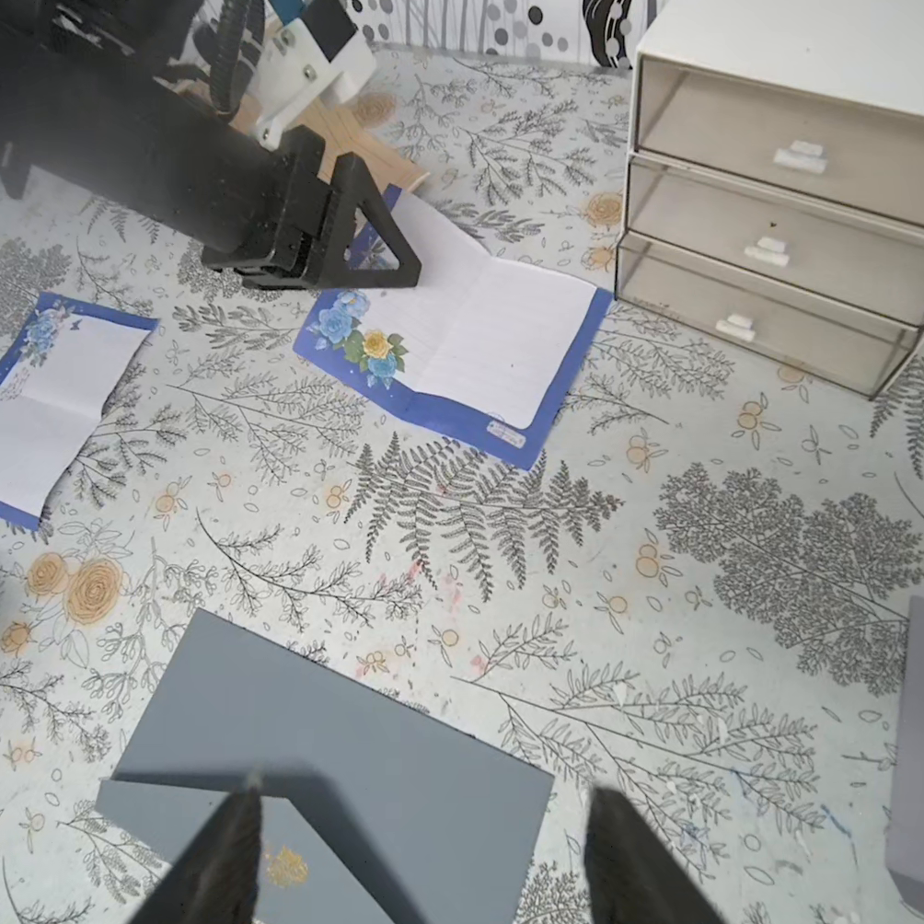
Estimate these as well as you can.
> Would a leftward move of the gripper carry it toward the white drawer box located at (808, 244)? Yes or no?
no
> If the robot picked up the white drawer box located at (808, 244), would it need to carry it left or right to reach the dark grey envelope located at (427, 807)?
left
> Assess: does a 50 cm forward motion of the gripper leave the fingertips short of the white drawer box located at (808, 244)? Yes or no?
no
